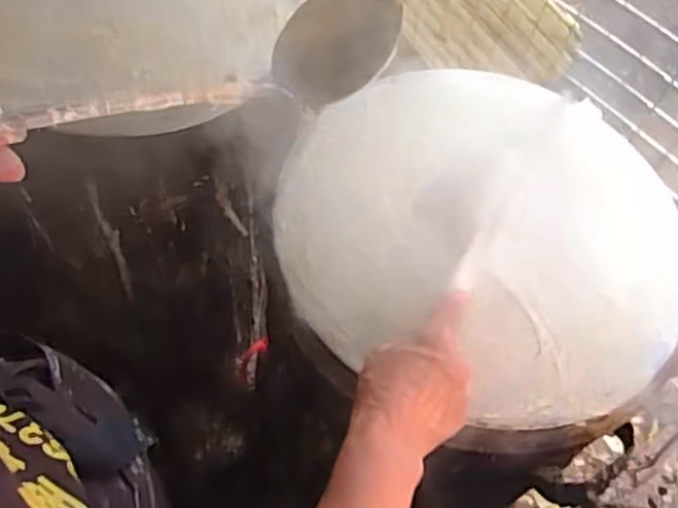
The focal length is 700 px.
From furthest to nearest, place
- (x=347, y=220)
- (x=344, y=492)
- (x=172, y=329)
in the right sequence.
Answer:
(x=172, y=329)
(x=347, y=220)
(x=344, y=492)

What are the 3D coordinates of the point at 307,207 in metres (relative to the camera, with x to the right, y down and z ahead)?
(-0.029, -0.043, 0.628)

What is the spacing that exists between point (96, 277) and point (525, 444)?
1.781ft

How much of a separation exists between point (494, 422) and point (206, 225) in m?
0.382

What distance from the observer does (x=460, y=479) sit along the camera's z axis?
84.2 cm

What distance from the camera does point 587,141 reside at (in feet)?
2.208

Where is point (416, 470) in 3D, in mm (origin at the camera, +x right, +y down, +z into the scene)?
(48, 134, 443)

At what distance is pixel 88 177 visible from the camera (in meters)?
0.686

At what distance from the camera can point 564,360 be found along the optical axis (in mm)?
571

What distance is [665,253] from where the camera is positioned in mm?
627

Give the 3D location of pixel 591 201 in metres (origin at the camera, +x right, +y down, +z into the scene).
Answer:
(0.228, -0.049, 0.629)

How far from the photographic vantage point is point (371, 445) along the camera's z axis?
1.410 feet

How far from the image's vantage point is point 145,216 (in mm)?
738

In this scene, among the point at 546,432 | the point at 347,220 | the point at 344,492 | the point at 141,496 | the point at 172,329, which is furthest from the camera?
the point at 172,329

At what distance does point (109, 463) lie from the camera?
1.439 feet

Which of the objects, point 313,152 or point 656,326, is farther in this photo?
point 313,152

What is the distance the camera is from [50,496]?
13.92 inches

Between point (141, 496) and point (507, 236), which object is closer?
point (141, 496)

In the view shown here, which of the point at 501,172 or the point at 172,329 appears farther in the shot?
the point at 172,329

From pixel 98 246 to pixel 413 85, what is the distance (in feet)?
1.301

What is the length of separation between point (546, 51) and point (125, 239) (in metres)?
0.940

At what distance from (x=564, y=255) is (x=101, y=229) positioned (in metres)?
0.486

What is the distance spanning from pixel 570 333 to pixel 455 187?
16.0 cm
